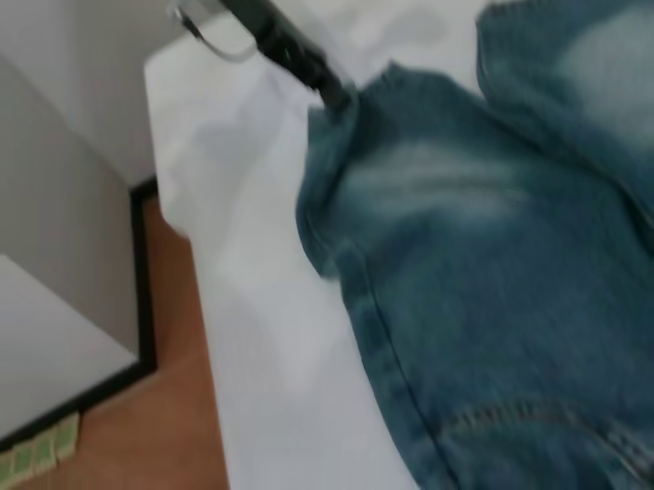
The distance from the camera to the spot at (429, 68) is 58 cm.
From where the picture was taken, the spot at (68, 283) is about 133 cm away.
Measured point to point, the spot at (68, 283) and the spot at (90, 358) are 19 cm apart.
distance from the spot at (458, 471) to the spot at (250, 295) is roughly 22 cm
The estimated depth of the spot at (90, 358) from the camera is 140 cm.
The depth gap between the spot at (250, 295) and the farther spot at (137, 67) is 110 cm.
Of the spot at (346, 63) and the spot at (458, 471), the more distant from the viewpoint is the spot at (346, 63).
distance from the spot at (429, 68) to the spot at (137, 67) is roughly 120 cm
